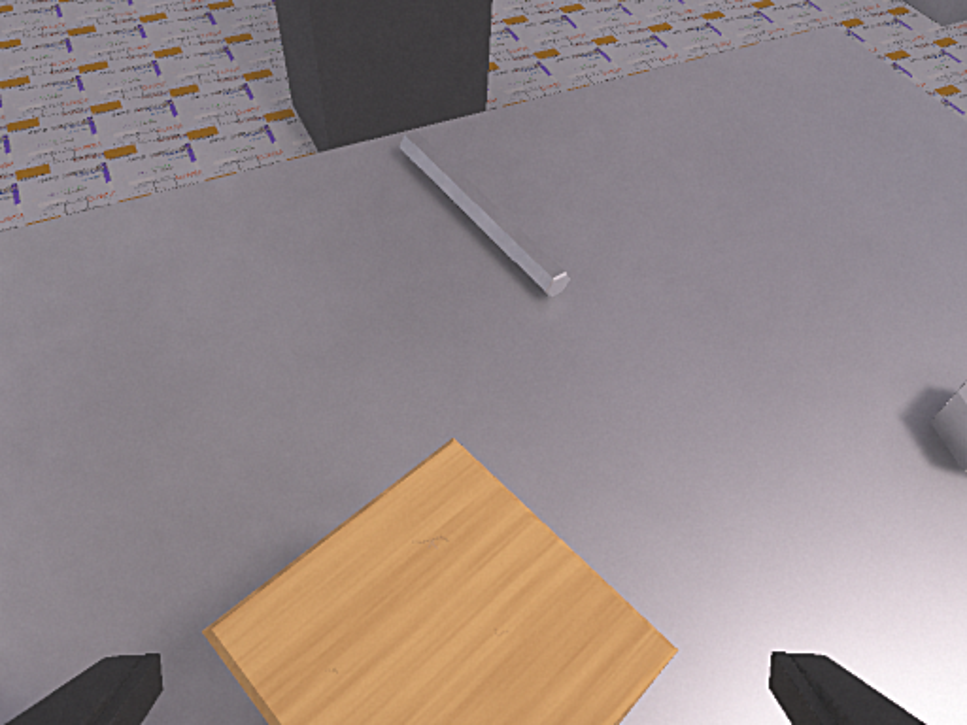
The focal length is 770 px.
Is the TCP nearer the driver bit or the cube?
cube
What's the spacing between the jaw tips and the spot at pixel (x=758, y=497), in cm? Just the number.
9.7
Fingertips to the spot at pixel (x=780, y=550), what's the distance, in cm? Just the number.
9.2
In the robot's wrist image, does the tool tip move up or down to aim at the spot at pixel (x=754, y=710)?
down
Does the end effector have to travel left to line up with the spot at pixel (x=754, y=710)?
No
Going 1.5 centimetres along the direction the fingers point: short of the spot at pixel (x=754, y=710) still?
Yes
